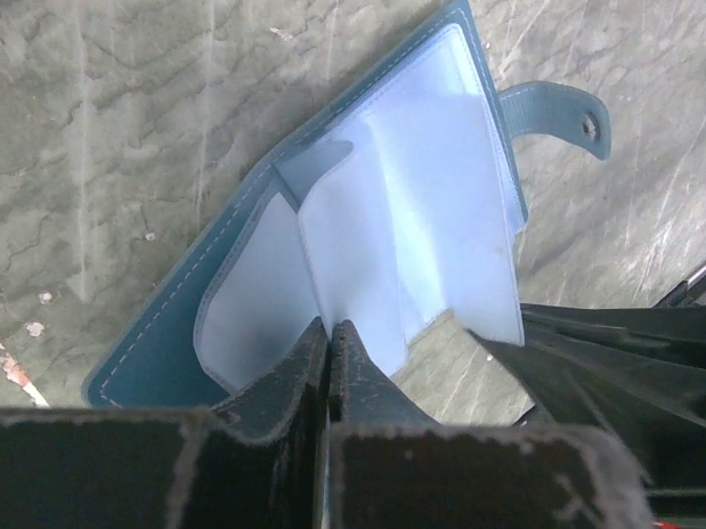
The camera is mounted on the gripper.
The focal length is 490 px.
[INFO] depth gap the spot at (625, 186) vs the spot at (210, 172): 14cm
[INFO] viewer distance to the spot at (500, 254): 17cm
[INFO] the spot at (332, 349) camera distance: 12cm
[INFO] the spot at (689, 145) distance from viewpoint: 29cm
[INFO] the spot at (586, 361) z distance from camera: 16cm
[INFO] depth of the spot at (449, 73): 16cm
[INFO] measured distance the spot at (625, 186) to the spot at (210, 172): 23cm
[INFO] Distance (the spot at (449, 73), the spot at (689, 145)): 22cm
